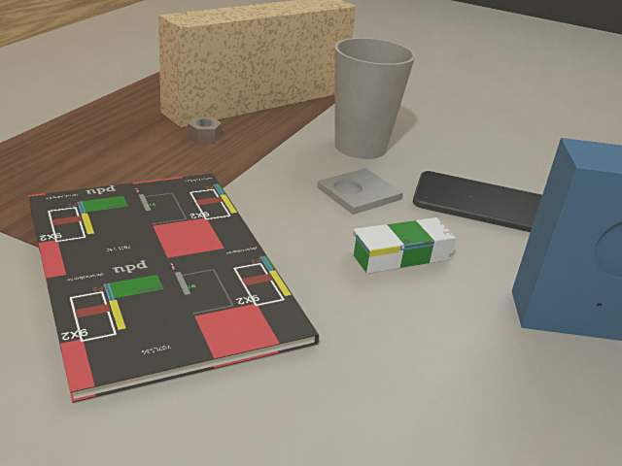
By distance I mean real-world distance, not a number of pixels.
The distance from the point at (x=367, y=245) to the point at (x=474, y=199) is 17.2cm.
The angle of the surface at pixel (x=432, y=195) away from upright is 90 deg.
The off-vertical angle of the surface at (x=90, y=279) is 90 deg.
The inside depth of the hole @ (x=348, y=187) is 0.4cm.
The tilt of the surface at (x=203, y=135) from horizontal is 90 deg.
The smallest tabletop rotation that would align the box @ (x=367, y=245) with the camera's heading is 65 deg.
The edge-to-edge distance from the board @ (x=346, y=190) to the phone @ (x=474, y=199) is 1.1cm.
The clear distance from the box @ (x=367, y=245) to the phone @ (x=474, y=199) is 5.1cm.
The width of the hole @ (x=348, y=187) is 2.9cm.
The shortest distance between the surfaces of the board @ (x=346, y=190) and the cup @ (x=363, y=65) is 3.6cm.
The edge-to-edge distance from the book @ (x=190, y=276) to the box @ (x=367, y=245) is 7.6cm.
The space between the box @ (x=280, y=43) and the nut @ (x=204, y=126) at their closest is 1.3cm.
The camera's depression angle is 33 deg.
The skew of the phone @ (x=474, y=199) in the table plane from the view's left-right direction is 16 deg.
